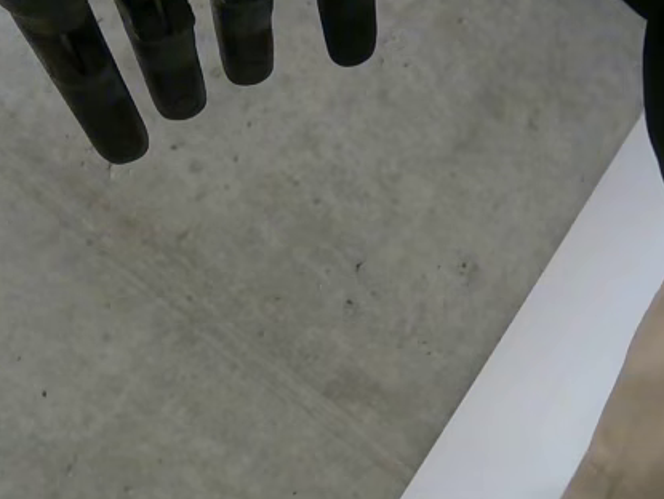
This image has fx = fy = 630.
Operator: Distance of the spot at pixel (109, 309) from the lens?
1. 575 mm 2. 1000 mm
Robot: 1
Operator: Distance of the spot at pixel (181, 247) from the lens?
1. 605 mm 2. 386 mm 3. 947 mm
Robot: 1
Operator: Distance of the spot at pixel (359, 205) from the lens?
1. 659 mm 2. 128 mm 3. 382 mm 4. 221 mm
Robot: 1
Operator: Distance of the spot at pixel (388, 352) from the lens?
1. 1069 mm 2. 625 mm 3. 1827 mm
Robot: 2
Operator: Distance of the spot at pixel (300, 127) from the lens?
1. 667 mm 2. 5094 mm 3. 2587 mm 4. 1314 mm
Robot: 1
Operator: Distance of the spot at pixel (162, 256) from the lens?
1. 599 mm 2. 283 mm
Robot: 1
